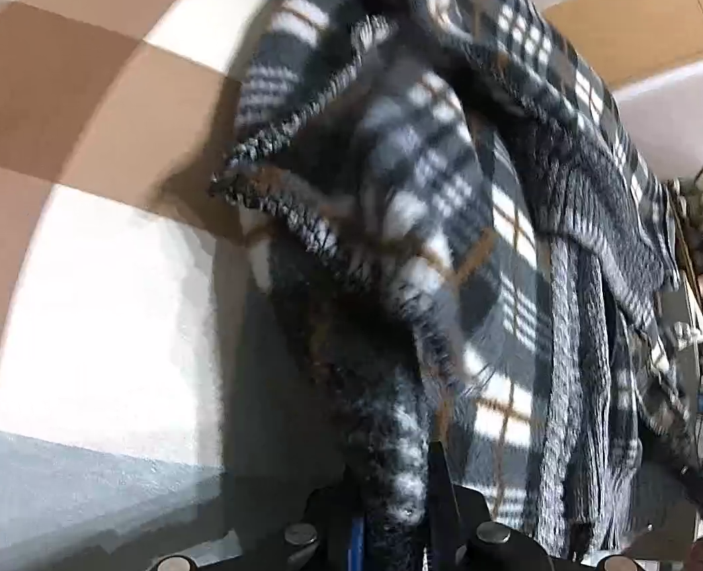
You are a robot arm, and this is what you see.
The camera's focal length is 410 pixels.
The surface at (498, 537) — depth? approximately 6.6cm
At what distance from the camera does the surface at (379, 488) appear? approximately 9.0cm
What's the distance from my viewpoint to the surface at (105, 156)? approximately 9.9cm
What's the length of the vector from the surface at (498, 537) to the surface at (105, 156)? approximately 13.7cm
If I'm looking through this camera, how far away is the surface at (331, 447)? approximately 12.0cm
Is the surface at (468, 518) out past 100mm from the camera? nope
